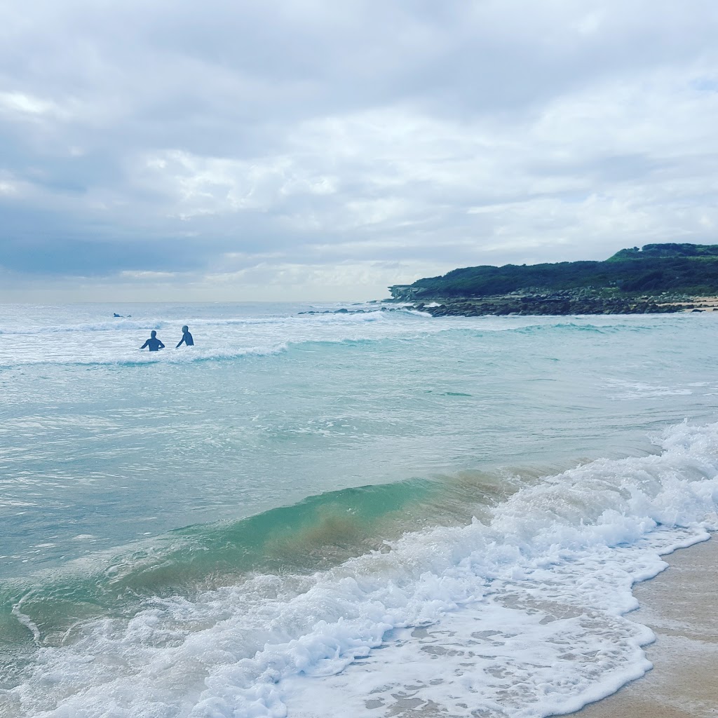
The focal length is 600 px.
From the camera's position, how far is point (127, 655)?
3.40 meters

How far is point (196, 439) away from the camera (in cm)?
862

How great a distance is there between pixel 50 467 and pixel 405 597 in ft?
16.1

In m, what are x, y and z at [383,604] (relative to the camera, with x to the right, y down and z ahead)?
(0.16, 1.66, 4.11)

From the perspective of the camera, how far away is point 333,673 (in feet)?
11.1

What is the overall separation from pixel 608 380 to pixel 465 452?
8.31m

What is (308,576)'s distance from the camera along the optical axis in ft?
14.7

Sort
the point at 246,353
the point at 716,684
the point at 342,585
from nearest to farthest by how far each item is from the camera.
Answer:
the point at 716,684 → the point at 342,585 → the point at 246,353

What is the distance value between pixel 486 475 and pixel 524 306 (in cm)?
5555

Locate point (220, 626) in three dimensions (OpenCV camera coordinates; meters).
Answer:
(-0.84, 1.63, 3.69)

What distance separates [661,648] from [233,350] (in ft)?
65.0

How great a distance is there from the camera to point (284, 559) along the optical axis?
479 centimetres

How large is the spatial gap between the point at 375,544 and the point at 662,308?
53.0 m

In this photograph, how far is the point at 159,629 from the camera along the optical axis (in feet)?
12.1

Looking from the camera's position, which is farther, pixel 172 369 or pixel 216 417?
pixel 172 369

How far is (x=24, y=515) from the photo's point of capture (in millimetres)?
5535

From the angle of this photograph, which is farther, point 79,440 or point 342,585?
point 79,440

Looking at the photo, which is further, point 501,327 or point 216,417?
point 501,327

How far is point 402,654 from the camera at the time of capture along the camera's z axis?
3.56 metres

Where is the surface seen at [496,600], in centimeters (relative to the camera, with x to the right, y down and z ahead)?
(97, 170, 426)

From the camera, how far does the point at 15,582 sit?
4.23 m

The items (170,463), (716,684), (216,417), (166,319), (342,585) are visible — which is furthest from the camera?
(166,319)

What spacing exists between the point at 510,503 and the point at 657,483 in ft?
6.27
